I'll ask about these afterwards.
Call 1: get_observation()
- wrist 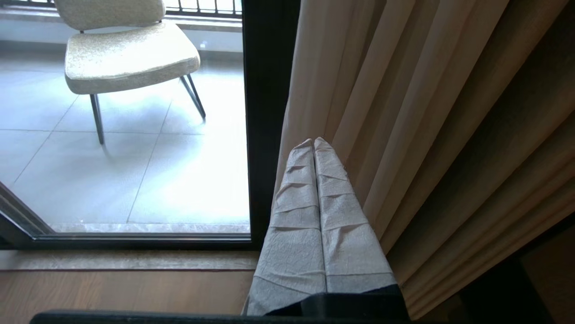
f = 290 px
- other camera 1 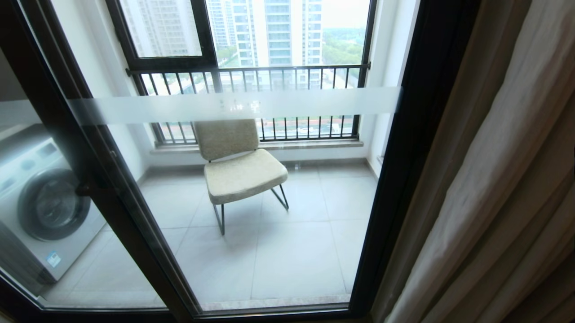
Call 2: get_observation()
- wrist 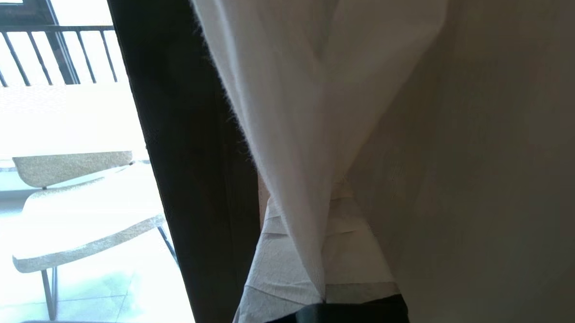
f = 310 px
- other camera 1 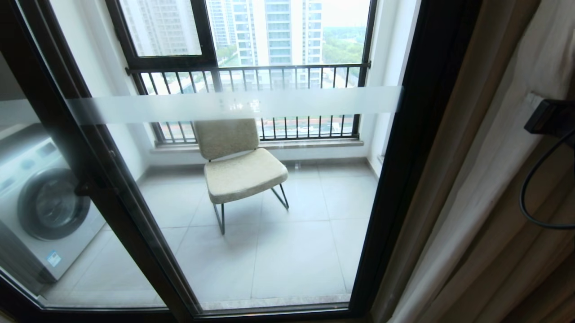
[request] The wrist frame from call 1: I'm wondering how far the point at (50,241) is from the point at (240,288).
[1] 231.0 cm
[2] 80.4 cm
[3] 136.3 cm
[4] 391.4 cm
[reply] 2
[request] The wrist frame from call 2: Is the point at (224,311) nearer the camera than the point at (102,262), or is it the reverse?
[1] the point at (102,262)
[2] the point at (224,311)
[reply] 2
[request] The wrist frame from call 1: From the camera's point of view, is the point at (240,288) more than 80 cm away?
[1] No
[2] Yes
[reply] 2
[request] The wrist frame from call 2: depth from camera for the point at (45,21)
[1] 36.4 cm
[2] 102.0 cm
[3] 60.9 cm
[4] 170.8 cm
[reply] 4
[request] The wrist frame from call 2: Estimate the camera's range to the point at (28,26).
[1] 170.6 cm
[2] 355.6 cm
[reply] 1
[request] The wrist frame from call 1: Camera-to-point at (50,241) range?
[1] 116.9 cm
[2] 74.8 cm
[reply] 1
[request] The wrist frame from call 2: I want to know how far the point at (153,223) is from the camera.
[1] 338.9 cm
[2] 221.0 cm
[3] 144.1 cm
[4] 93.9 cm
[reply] 3
